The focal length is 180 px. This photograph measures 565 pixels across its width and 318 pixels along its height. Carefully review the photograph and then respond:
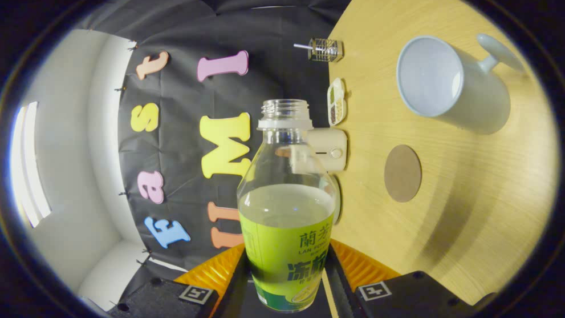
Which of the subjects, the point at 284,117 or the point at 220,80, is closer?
the point at 284,117

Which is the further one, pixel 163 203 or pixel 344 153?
pixel 163 203

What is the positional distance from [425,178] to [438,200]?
0.04m

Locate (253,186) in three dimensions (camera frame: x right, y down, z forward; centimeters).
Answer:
(-1.6, 1.7, 9.9)

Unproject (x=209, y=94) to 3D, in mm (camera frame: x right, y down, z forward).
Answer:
(-345, -352, 772)

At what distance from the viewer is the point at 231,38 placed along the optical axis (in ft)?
2.39

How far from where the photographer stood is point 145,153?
83.1cm

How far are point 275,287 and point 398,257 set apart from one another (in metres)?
0.23

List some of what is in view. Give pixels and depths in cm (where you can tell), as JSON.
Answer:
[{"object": "round brown coaster", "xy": [402, 173], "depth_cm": 24.2}, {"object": "bottle", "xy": [285, 209], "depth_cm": 9.1}, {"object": "wooden table", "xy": [465, 232]}, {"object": "small cream box", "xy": [333, 149], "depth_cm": 47.5}, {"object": "white cup", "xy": [448, 84]}, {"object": "small wire basket", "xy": [324, 49]}]

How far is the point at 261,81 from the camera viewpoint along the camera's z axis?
2.485 feet

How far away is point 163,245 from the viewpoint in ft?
3.07

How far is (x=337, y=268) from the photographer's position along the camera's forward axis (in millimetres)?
88

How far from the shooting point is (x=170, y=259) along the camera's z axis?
3.168 feet

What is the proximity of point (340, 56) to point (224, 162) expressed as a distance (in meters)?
0.69

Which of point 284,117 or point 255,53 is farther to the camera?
point 255,53

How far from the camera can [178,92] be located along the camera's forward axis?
773mm

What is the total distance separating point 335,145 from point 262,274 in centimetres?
42.1

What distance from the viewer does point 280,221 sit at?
89 mm
